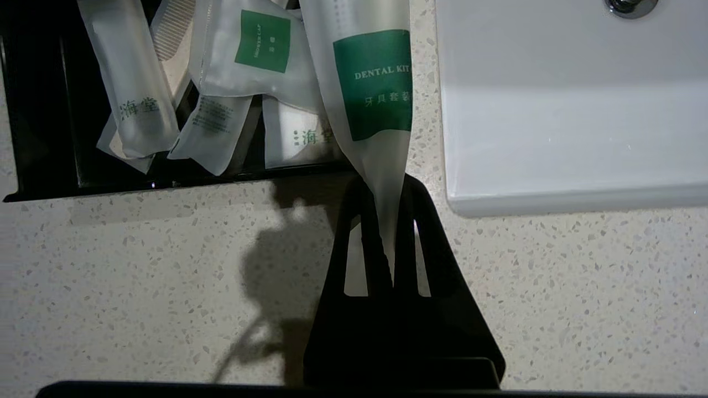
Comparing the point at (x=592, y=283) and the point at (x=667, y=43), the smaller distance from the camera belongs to the point at (x=592, y=283).
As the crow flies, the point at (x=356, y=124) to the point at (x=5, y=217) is 11.1 inches.
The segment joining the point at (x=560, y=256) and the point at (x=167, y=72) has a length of 11.0 inches.
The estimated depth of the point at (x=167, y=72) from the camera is 8.9 inches.
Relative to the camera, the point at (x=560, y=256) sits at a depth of 9.3 inches.
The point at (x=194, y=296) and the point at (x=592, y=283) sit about 10.5 inches from each other.
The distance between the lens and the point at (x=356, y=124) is 4.2 inches.
